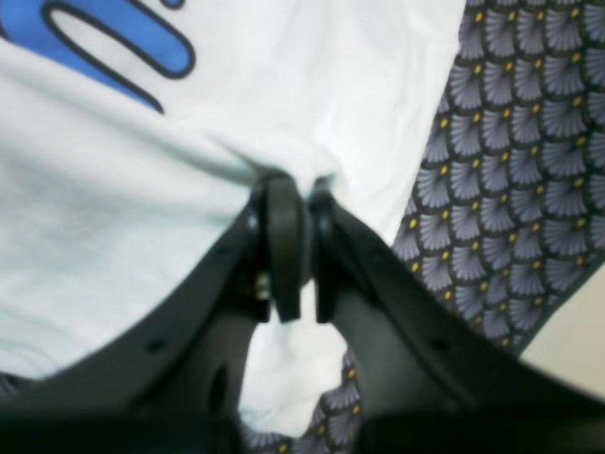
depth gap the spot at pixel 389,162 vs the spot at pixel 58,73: 64 millimetres
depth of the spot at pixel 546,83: 233 millimetres
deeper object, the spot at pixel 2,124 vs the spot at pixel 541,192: The spot at pixel 541,192
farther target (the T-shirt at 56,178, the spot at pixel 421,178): The spot at pixel 421,178
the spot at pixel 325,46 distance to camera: 167 millimetres
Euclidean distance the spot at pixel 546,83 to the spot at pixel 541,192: 74 millimetres
